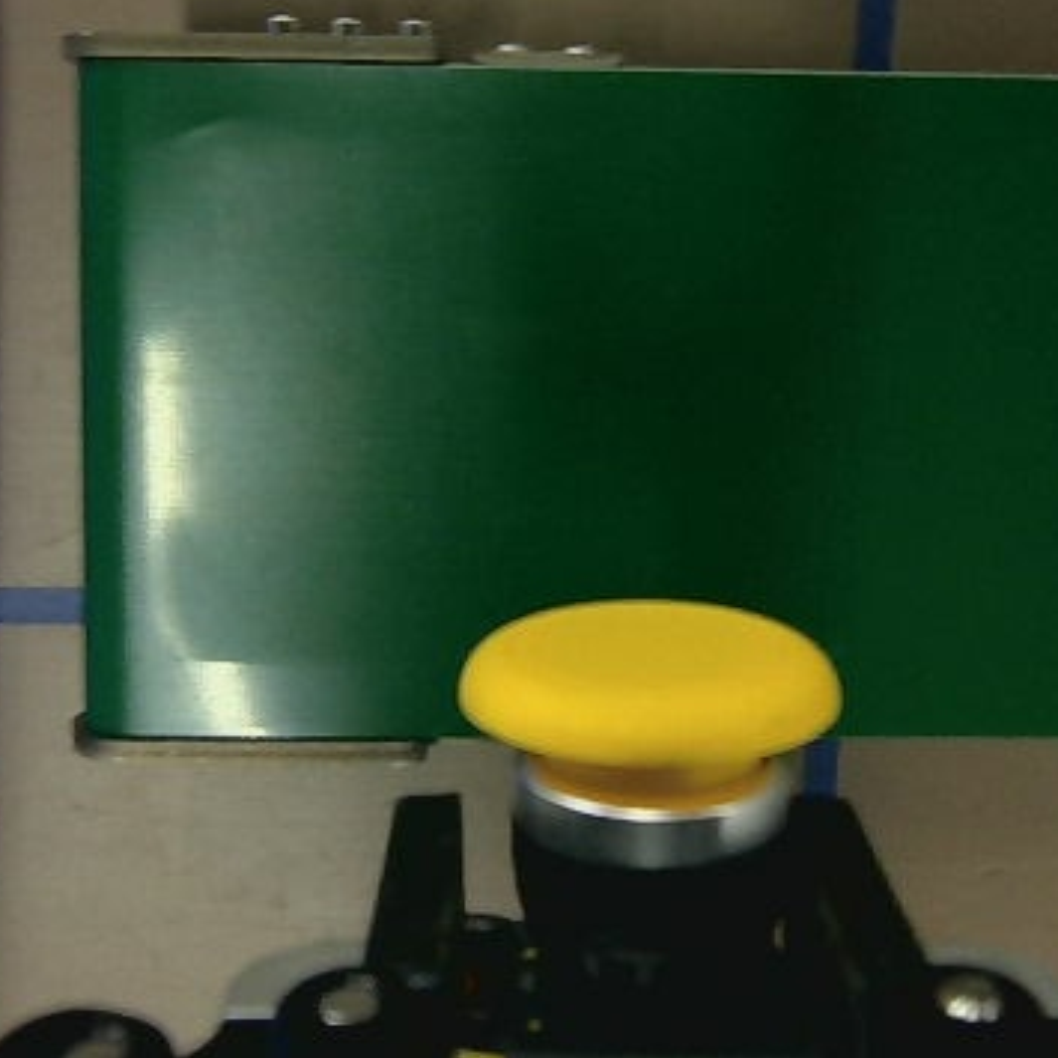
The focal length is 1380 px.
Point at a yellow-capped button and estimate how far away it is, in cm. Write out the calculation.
Position in the image: (642, 701)
Opposite edges: (463, 703), (838, 703)
Apparent size = 838 − 463 = 375 px
Actual size ≈ 4.4 cm
Distance from the camera = focal length × actual size ÷ apparent size = 1380 × 4.4 ÷ 375 = 16.2 cm
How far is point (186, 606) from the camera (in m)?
0.284
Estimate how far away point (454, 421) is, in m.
0.281
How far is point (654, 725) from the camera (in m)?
0.149
